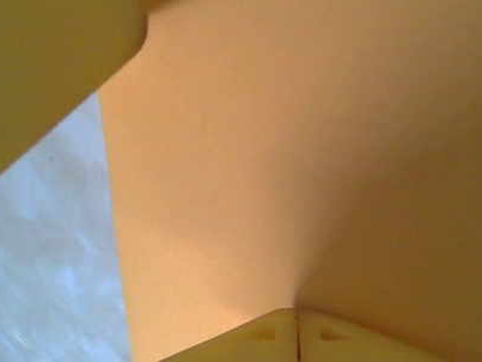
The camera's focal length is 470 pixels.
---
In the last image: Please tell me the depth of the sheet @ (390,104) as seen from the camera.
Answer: I'd say 6.4 cm.
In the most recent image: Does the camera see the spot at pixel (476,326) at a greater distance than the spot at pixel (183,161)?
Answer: no
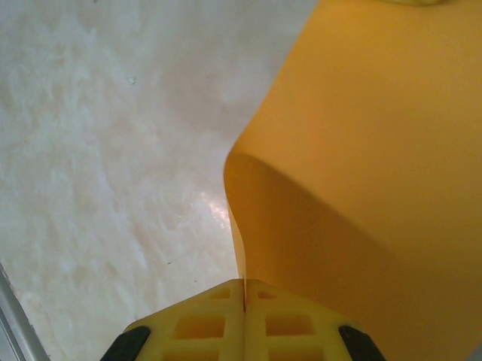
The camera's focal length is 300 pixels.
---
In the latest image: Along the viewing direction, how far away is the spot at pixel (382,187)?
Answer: About 9.2 cm.
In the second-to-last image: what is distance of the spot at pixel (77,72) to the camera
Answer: Estimated at 6.5 cm.
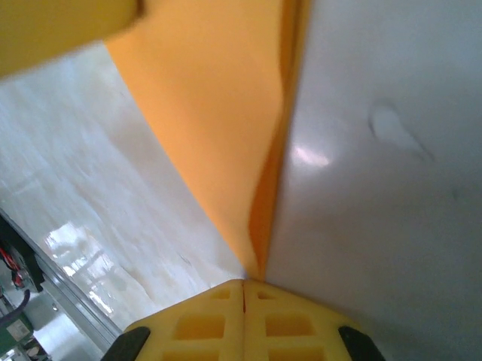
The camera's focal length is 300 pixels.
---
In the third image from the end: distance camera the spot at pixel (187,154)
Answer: 9.4 cm, roughly.
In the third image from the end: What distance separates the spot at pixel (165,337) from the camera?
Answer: The camera is 12.7 cm from the spot at pixel (165,337).
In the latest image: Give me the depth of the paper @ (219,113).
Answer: The depth is 6.9 cm.
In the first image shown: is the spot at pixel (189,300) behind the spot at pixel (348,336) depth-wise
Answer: yes
